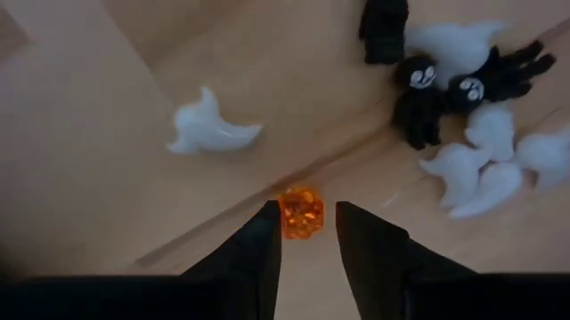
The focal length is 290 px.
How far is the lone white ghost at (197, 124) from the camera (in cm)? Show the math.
Physical size ≈ 2.5 cm
Endpoints: (177, 110), (231, 149)
Size in the image = √((231 − 177)² + (149 − 110)²) = 67 px
Depth = focal length × physical size / size in the image = 290 × 2.5 / 67 = 10.8 cm
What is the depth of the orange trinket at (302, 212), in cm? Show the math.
Physical size ≈ 2.3 cm
Endpoints: (298, 186), (306, 238)
Size in the image = √((306 − 298)² + (238 − 186)²) = 53 px
Depth = focal length × physical size / size in the image = 290 × 2.3 / 53 = 12.6 cm
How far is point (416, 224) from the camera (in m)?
0.14
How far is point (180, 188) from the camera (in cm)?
12.3
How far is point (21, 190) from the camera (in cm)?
11.9
